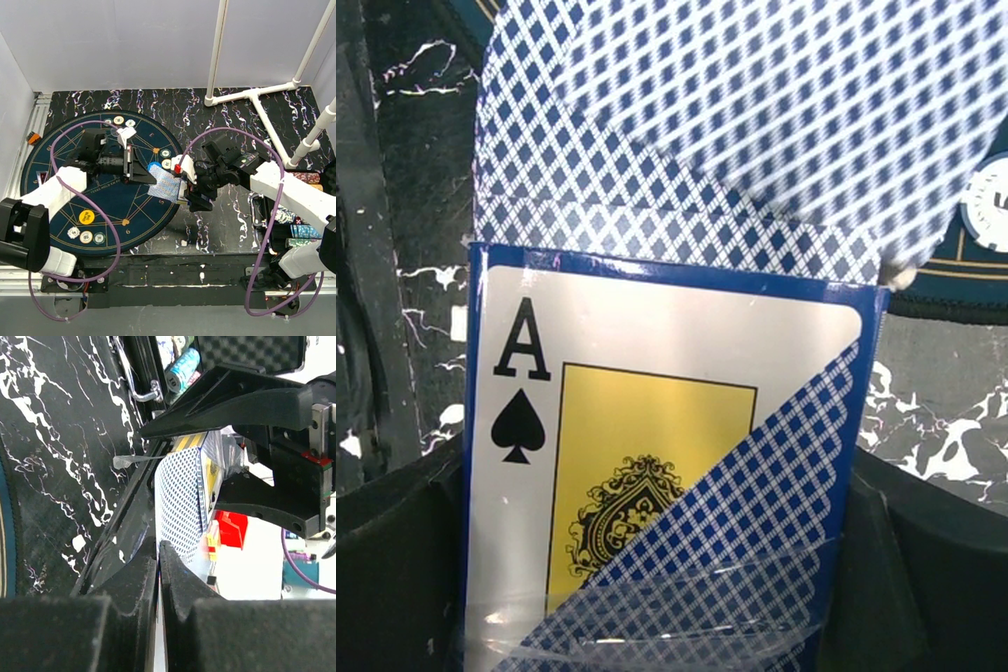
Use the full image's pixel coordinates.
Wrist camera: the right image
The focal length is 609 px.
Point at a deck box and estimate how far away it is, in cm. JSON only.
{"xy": [651, 462], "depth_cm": 9.6}
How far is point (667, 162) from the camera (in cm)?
9.0
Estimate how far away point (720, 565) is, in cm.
9.7
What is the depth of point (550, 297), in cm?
9.3
